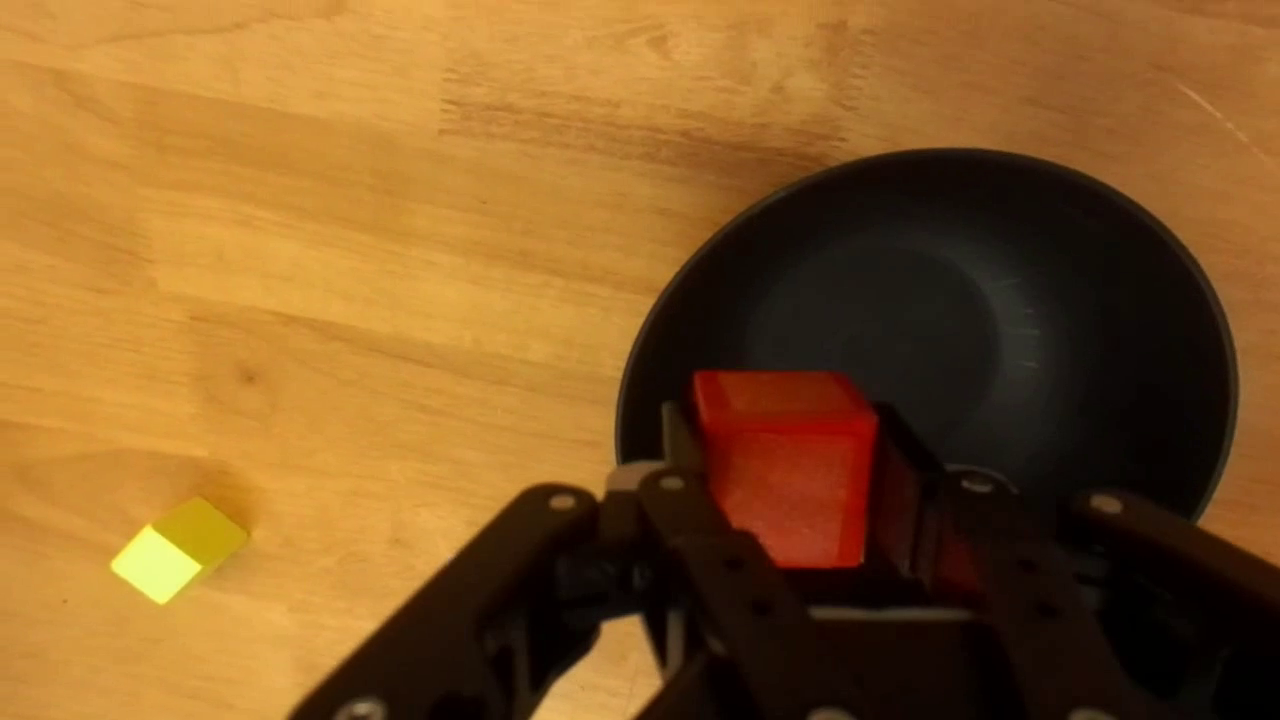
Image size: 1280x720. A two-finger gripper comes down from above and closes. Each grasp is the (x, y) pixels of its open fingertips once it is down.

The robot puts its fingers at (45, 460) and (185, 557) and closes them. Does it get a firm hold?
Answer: No

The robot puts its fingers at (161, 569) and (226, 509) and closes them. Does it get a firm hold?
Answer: Yes

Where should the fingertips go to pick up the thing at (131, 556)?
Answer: [[147, 506], [225, 568]]

